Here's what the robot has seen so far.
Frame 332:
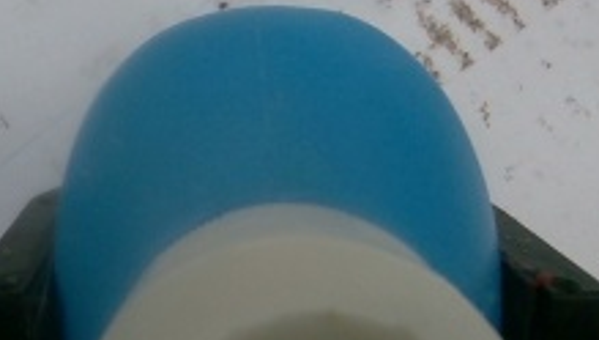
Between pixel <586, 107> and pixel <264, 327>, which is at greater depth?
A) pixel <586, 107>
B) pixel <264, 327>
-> A
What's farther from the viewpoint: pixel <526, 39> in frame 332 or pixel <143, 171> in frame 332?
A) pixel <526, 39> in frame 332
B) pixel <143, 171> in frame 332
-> A
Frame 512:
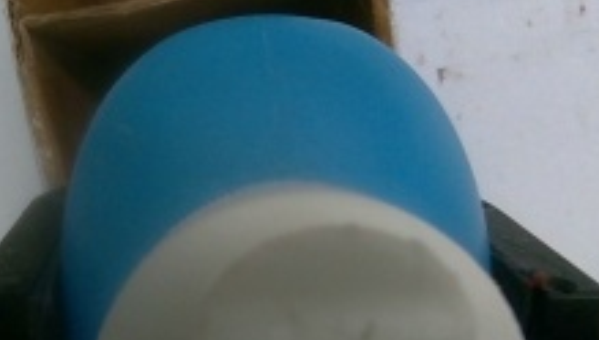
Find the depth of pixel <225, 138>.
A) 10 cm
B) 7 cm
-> B
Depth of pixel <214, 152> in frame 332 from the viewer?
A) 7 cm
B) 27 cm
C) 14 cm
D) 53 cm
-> A
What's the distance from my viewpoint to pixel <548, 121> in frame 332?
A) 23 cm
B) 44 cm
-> A
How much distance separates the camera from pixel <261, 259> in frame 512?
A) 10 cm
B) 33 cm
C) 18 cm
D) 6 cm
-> D
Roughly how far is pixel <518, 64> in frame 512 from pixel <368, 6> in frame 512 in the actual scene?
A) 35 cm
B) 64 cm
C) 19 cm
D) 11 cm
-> C
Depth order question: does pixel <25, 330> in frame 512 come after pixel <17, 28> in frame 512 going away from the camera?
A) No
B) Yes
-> A
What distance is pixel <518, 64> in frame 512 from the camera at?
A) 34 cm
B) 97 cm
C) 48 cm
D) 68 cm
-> A
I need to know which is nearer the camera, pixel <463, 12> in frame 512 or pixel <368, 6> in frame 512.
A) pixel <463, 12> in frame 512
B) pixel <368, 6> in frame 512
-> B
